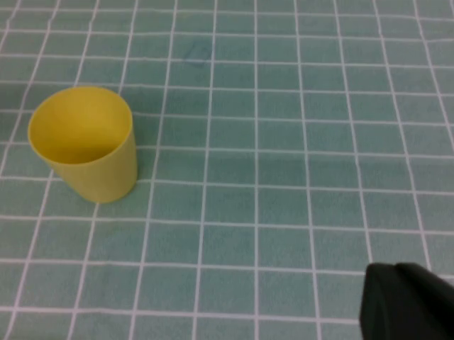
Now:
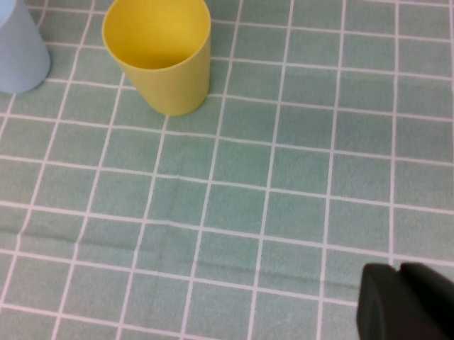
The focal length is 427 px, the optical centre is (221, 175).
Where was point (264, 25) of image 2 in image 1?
[187, 116]
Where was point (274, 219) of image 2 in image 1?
[207, 296]
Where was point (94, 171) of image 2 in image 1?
[23, 264]
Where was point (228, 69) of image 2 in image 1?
[155, 156]
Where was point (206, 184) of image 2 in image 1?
[138, 267]
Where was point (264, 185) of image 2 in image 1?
[196, 262]
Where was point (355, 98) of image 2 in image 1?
[273, 176]
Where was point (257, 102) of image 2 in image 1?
[184, 184]
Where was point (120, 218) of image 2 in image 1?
[50, 311]
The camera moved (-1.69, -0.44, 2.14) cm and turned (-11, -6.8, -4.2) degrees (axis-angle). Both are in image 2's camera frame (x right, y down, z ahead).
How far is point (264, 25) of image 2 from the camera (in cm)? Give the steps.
Same point in image 1: (187, 116)
Lens distortion: small
Corrected for the turn = (187, 116) rotated by (11, 6.8, 4.2) degrees = (245, 29)
Shift in x = 245 − 264 = -19 px
Pixels from centre = 245 − 221 = 24 px
Depth = (focal length × move right − pixels from centre × move ahead) ÷ shift = (427 × (-1.69) − 24 × 2.14) ÷ (-19) = (-721.63 − 51.36) ÷ (-19) = -772.99 ÷ (-19) = 40.7 cm
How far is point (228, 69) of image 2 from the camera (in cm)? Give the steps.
Same point in image 1: (155, 156)
Lens distortion: small
Corrected for the turn = (155, 156) rotated by (11, 6.8, 4.2) degrees = (210, 70)
Shift in x = 210 − 228 = -18 px
Pixels from centre = 210 − 221 = -11 px
Depth = (focal length × move right − pixels from centre × move ahead) ÷ shift = (427 × (-1.69) − (-11) × 2.14) ÷ (-18) = (-721.63 − (-23.54)) ÷ (-18) = -698.09 ÷ (-18) = 38.8 cm
